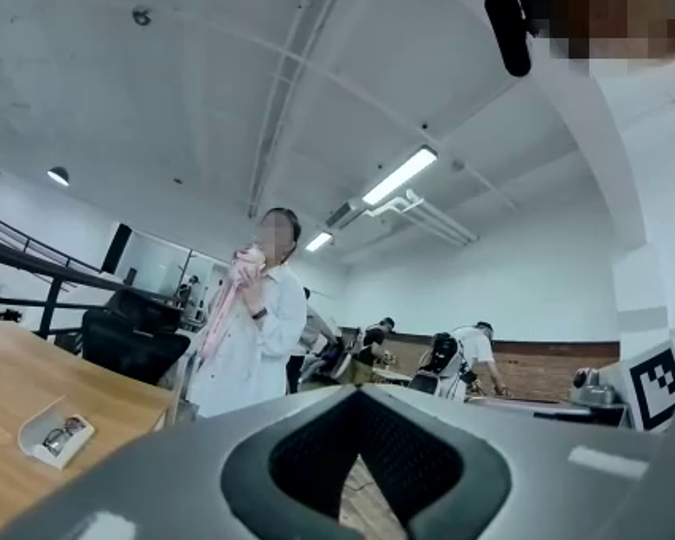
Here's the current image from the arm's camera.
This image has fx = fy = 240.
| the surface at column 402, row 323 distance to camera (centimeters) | 403.3 |
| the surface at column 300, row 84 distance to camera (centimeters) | 216.9 |
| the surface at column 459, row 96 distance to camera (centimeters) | 185.9 |
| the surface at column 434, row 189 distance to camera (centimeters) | 319.4 |
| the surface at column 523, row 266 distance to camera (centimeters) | 240.9 |
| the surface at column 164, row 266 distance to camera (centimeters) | 509.2 |
